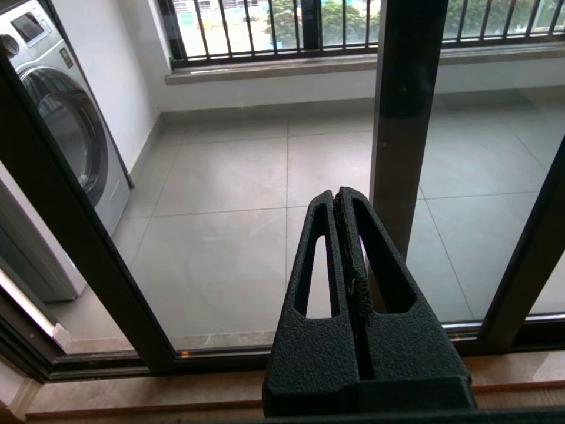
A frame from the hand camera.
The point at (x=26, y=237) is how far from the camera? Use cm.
Depth: 126.4 cm.
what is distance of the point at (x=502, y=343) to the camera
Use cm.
The camera is 110.1 cm from the point at (x=502, y=343).
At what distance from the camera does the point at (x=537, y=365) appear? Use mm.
It's 1074 mm away.
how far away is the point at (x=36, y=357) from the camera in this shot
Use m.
1.195 m, roughly.
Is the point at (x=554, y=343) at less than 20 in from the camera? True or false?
False.
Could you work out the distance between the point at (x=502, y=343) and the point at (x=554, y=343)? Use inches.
Best guess: 6.8 in.
